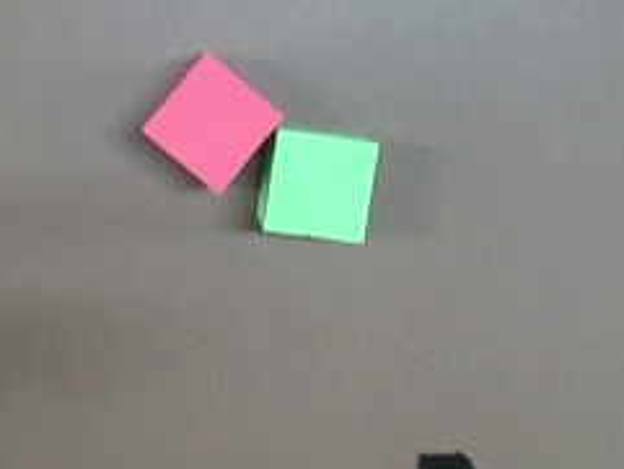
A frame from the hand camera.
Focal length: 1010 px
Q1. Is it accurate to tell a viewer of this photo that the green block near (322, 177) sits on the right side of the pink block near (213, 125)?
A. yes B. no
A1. A

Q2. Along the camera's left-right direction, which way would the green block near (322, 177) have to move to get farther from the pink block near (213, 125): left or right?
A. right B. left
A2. A

